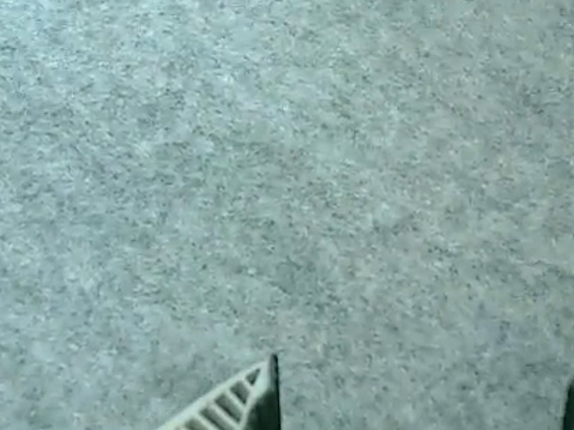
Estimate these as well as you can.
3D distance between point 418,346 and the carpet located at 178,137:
91 mm
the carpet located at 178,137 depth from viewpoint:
191 mm
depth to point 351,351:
172 mm
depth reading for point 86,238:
172 mm
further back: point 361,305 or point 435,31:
point 435,31
